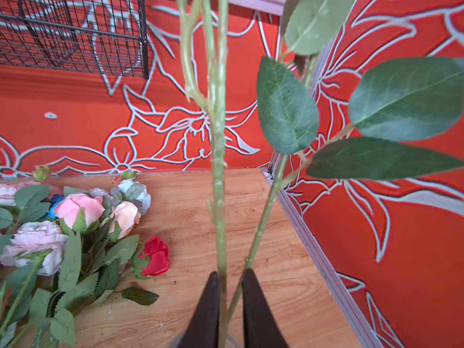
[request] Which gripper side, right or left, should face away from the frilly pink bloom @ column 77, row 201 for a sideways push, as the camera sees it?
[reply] Right
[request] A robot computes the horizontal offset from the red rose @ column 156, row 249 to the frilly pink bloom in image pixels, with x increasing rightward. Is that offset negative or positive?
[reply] Negative
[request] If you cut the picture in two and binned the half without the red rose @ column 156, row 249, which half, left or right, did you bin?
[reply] Right
